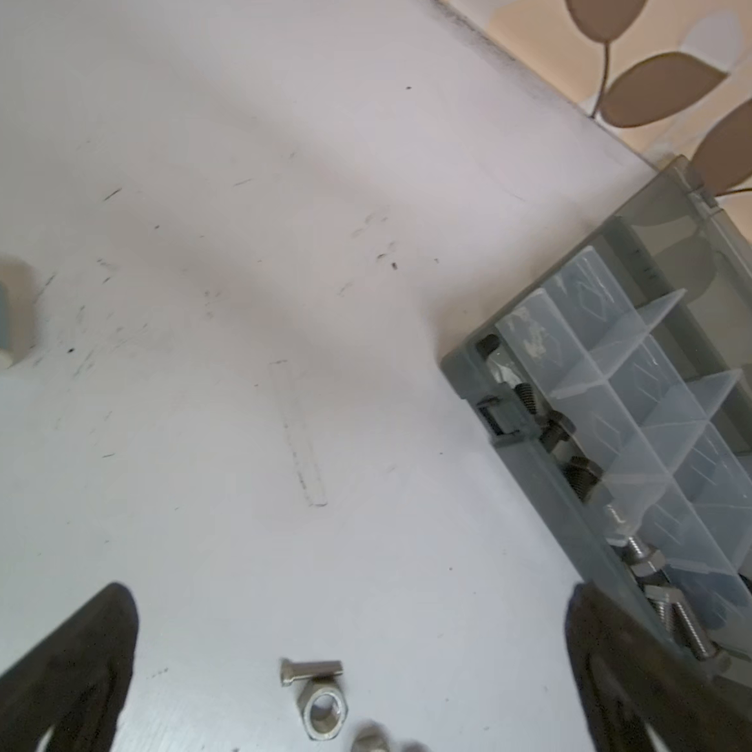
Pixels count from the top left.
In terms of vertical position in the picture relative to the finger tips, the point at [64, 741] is further down.
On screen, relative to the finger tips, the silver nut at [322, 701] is lower.
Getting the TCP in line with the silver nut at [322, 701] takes 1.6 centimetres to the left and 17.8 centimetres down.
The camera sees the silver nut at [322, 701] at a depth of 24.1 centimetres.
